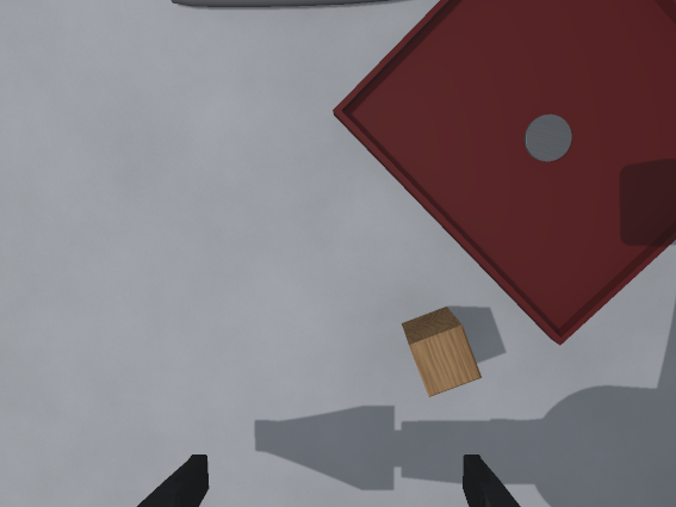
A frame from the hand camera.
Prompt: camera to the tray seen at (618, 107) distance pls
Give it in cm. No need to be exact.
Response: 18cm

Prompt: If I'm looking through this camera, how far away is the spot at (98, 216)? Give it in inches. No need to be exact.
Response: 8in

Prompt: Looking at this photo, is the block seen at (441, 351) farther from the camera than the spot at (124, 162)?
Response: no

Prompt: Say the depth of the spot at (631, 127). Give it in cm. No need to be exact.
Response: 18cm

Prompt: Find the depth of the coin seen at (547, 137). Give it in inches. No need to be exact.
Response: 7in

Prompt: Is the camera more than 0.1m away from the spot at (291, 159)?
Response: yes

